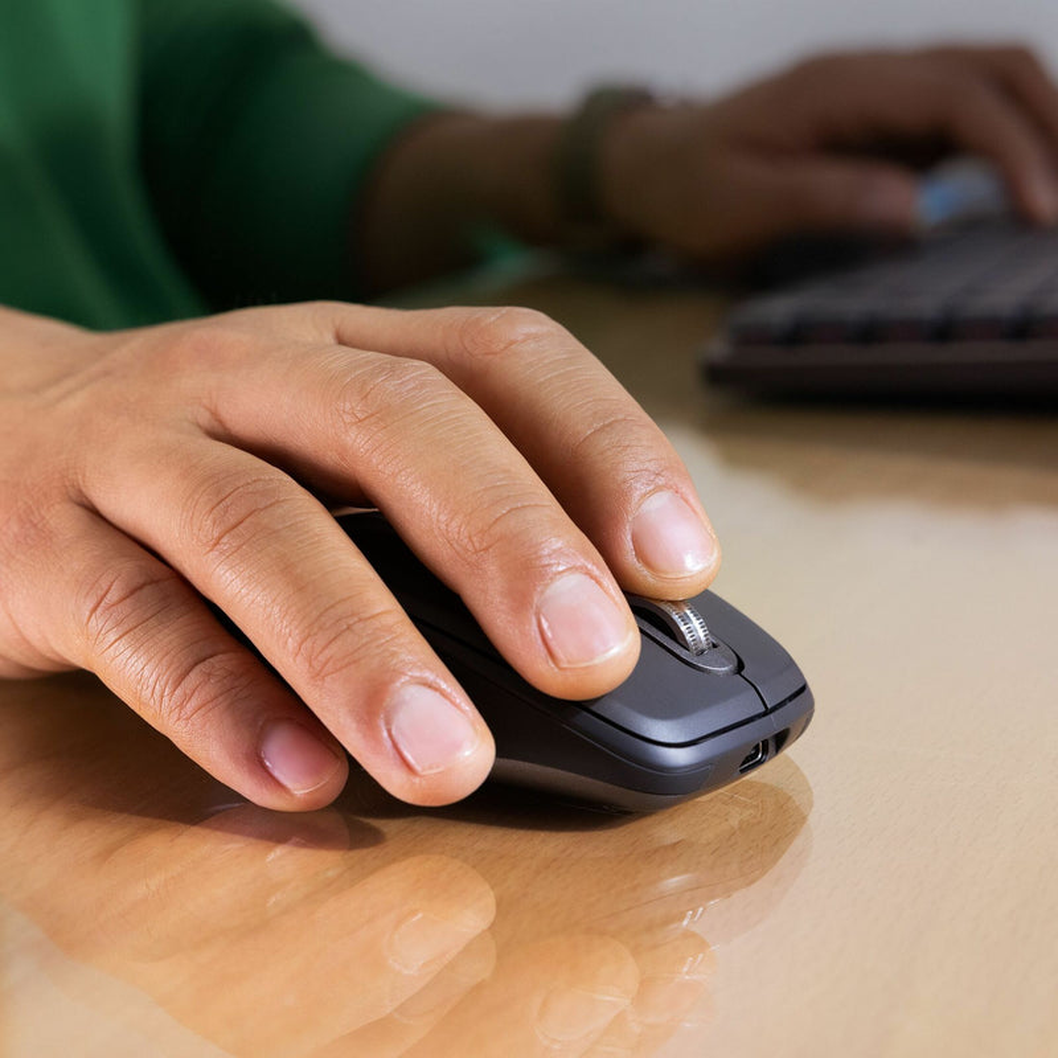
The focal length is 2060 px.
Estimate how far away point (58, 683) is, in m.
0.37
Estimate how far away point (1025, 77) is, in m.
0.60
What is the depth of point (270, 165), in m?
0.67
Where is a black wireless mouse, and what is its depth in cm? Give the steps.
Position in the image: (631, 726)
Endpoints: (337, 520), (790, 742)
Apparent size = √((790 - 337)² + (742 - 520)²) = 504 px
True size ≈ 7.8 cm
Distance from the camera = focal length · true size / apparent size = 2060 · 7.8 / 504 = 31.9 cm
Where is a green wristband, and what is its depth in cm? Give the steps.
Position in the image: (587, 164)
Endpoints: (578, 244), (603, 86)
Apparent size = √((603 - 578)² + (244 - 86)²) = 160 px
True size ≈ 5.0 cm
Distance from the camera = focal length · true size / apparent size = 2060 · 5.0 / 160 = 64.4 cm
